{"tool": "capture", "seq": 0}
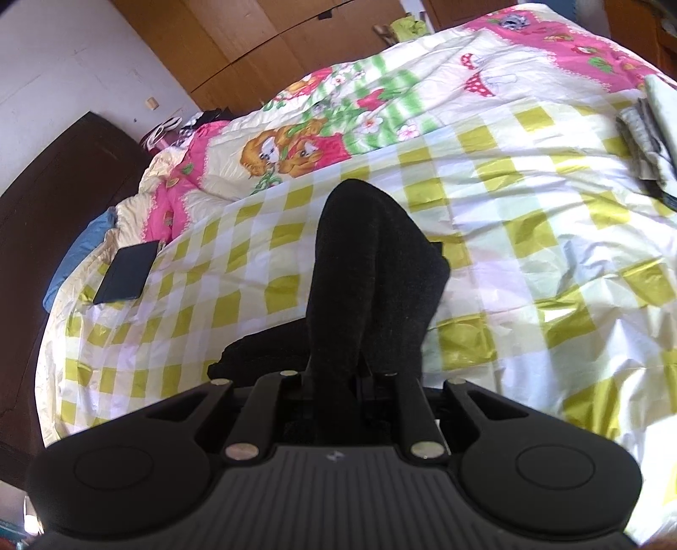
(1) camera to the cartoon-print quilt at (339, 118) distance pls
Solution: 674 mm
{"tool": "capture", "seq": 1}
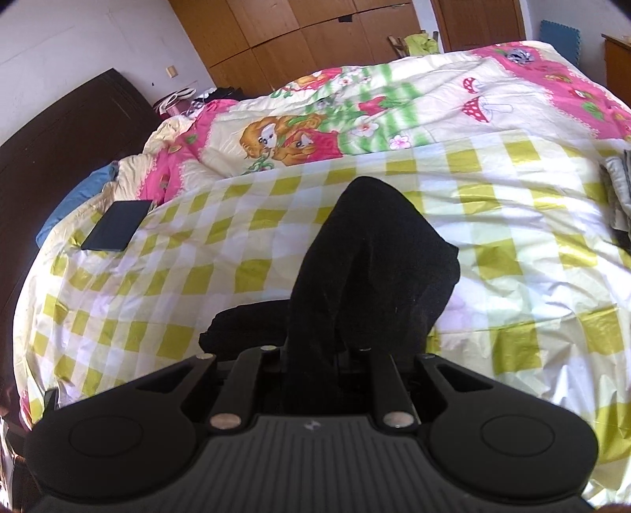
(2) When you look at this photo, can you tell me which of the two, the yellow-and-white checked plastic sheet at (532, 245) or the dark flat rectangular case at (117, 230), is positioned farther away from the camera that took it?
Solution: The dark flat rectangular case
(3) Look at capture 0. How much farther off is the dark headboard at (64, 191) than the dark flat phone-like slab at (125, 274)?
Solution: 131 mm
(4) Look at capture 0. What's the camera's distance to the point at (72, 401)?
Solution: 546 mm
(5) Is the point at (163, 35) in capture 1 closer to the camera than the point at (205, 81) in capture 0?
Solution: Yes
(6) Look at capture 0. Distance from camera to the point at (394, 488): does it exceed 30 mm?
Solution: Yes
